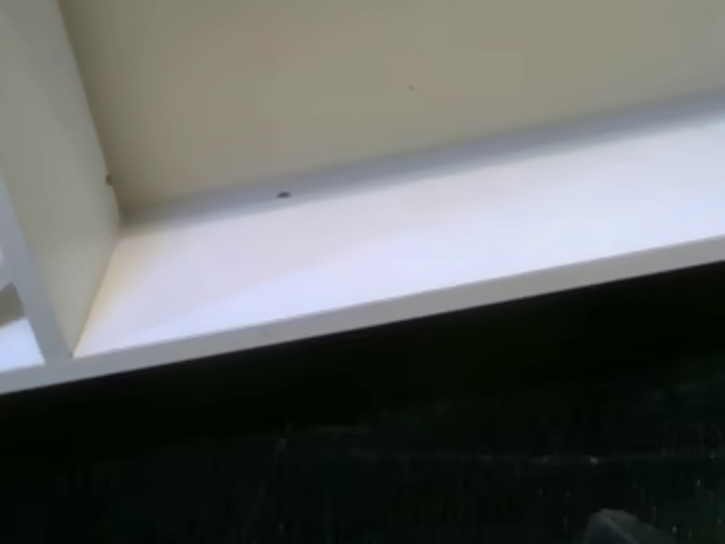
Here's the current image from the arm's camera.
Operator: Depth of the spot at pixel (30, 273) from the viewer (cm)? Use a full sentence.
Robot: The spot at pixel (30, 273) has a depth from the camera of 28.0 cm.
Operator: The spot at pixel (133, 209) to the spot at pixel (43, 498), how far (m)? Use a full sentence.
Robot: Taking depth into account, the spot at pixel (133, 209) and the spot at pixel (43, 498) are 0.205 m apart.
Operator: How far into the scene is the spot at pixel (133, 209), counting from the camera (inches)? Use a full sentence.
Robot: The depth of the spot at pixel (133, 209) is 18.3 in.
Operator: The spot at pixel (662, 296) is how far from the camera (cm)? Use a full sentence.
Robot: Looking through the camera, the spot at pixel (662, 296) is about 44.3 cm away.
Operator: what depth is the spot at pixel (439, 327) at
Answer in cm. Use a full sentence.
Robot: Seen from the camera, the spot at pixel (439, 327) lies at a depth of 44.4 cm.
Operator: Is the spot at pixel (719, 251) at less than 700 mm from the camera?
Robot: yes
